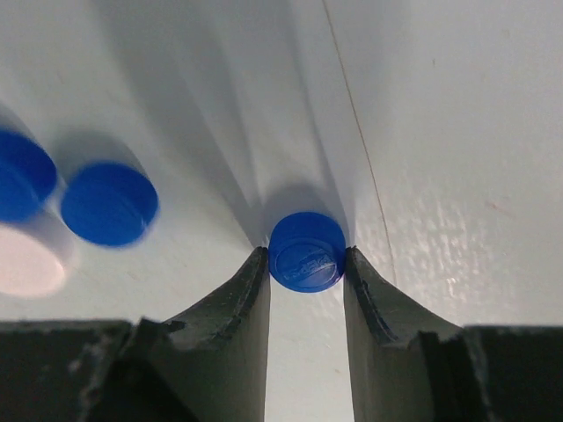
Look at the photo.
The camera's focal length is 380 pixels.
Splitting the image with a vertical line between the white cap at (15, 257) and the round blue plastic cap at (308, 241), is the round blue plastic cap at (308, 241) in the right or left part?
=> Right.
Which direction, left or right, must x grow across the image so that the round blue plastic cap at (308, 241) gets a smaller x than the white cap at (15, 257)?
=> Left.
